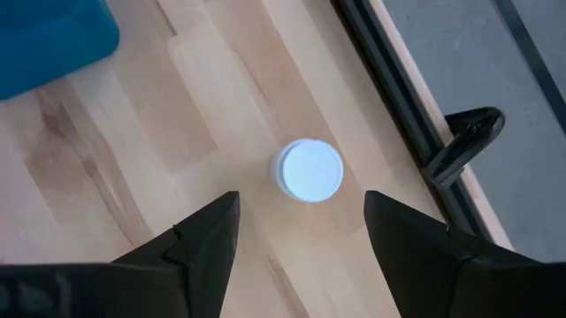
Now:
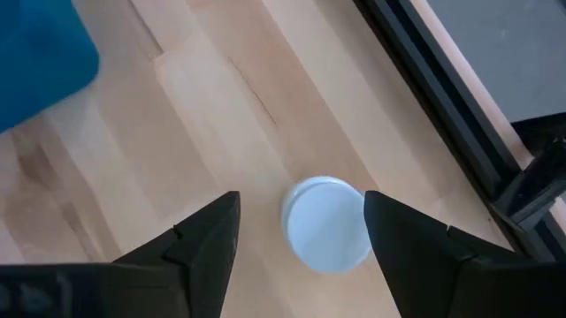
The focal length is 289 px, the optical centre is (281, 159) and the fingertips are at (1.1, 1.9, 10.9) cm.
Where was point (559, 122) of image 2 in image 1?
[473, 115]
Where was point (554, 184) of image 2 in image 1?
[464, 155]
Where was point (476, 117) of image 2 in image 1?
[418, 107]
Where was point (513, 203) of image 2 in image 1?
[437, 169]
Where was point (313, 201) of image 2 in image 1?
[303, 154]
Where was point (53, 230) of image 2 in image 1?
[74, 177]
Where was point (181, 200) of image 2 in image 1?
[188, 158]
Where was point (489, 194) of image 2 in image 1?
[422, 163]
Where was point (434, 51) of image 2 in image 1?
[392, 56]
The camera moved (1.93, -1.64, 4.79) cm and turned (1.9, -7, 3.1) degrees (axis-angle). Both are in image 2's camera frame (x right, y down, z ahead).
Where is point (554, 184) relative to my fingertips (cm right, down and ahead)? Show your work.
Match in image 1: (464, 155)
Lens distortion: small
Corrected for the turn = (464, 155) rotated by (-1.9, 7, -3.1) degrees = (517, 153)
Disparity in x = 517 - 554 = -37 px
Pixels from centre = 517 - 281 = 236 px
Depth = (focal length × move right - pixels from centre × move ahead) / disparity = (289 × 1.93 - 236 × 4.79) / (-37) = (557.77 - 1130.44) / (-37) = -572.67 / (-37) = 15.5 cm
Right of the camera ≈ 14.8 cm
Down from the camera ≈ 1.4 cm
Offset = (right, down, depth) - fingertips = (14.8, 1.4, 15.5) - (1.1, 1.9, 10.9) = (13.7, -0.5, 4.6) cm
Between the fingers? no
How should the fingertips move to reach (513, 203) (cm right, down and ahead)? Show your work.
Match in image 1: (437, 169)
Lens distortion: small
Corrected for the turn = (437, 169) rotated by (-1.9, 7, -3.1) degrees = (487, 170)
Disparity in y = 170 - 203 = -33 px
Pixels from centre = 170 - 159 = 11 px
Depth = (focal length × move down - pixels from centre × move ahead) / disparity = (289 × (-1.64) - 11 × 4.79) / (-33) = (-473.96 - 52.69) / (-33) = -526.65 / (-33) = 16.0 cm
Right of the camera ≈ 13.0 cm
Down from the camera ≈ 2.5 cm
Offset = (right, down, depth) - fingertips = (13.0, 2.5, 16.0) - (1.1, 1.9, 10.9) = (11.9, 0.6, 5.1) cm
Between the fingers? no
